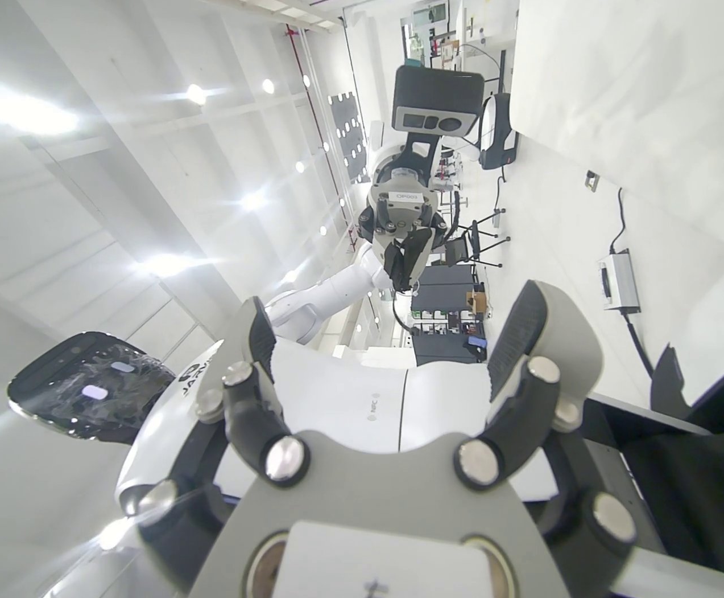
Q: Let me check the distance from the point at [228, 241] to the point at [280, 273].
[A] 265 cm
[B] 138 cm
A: B
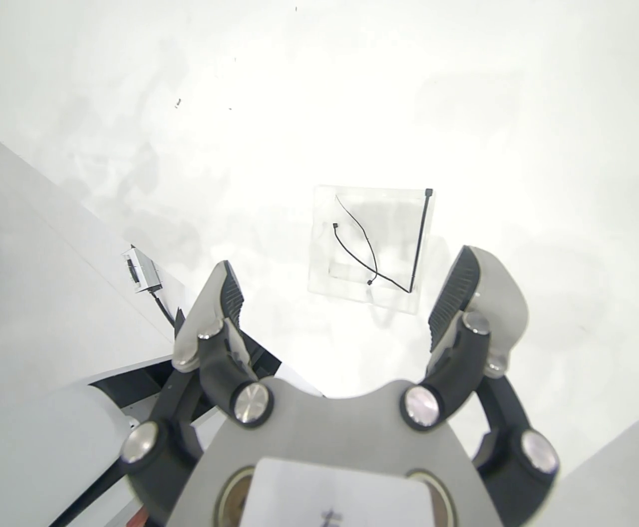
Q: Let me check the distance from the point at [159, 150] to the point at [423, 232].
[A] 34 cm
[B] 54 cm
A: A
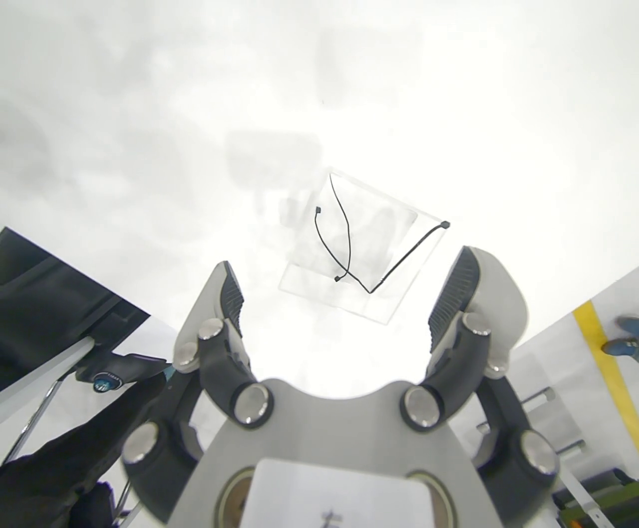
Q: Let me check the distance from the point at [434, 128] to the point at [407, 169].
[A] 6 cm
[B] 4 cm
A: B
